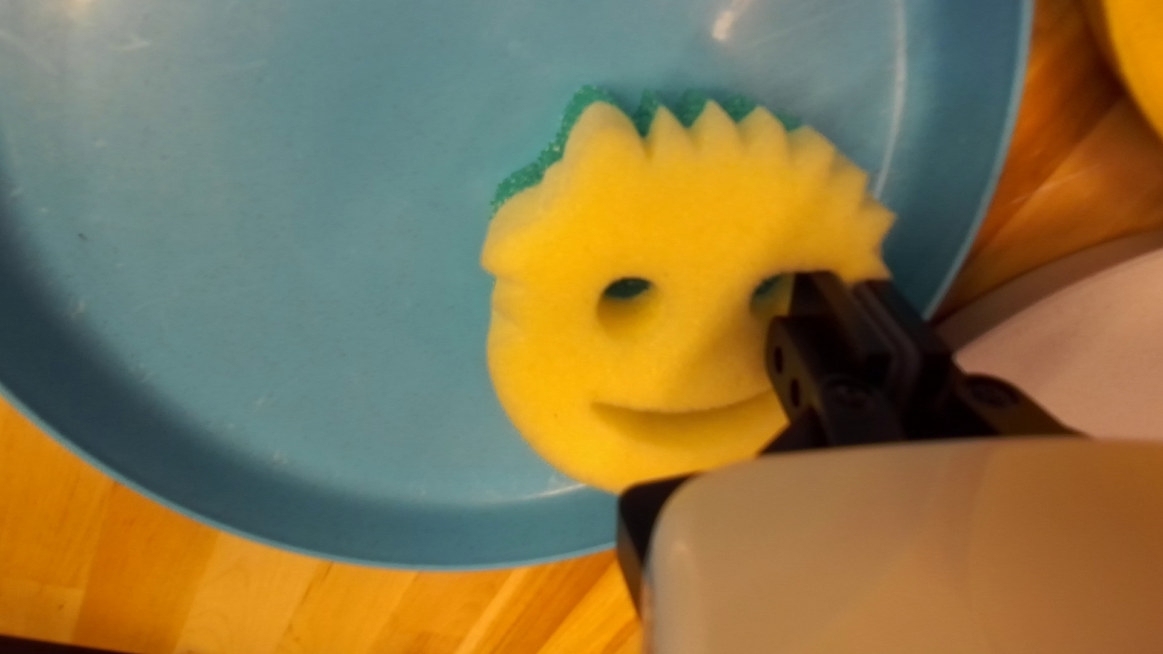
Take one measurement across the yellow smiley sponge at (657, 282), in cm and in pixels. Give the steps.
Physical size: about 9.5 cm
Edge pixels: (540, 454), (773, 115)
Size in the image = sqrt((773 - 540)^2 + (454 - 115)^2) = 411 px
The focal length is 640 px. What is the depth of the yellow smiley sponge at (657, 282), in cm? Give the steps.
Distance = focal length * physical size / size in the image = 640 * 9.5 / 411 = 14.8 cm
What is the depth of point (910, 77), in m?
0.16
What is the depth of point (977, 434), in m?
0.10
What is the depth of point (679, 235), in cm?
13.8
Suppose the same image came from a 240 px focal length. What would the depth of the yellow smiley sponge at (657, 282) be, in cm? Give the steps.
Distance = focal length * physical size / size in the image = 240 * 9.5 / 411 = 5.5 cm
